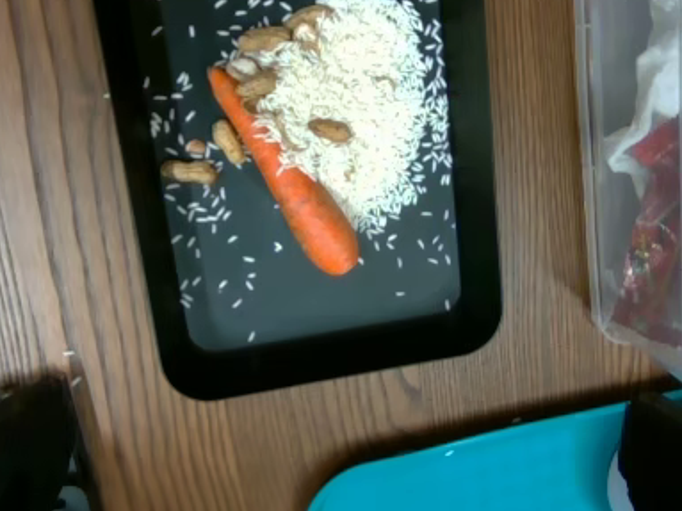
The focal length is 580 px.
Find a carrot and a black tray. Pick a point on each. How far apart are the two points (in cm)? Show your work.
Carrot: pixel (321, 228), depth ≈ 31.2 cm
Black tray: pixel (412, 312), depth ≈ 35.6 cm
Difference in the image plane ≈ 7.5 cm
Depth difference = 35.6 - 31.2 = 4.4 cm
Total distance = √(difference in the image plane² + depth difference²) = √(7.5² + 4.4²) = 8.7 cm
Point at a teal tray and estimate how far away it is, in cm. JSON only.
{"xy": [519, 476], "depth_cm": 39.0}
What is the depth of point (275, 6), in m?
0.305
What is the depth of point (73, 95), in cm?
29.8
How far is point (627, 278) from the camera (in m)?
0.346
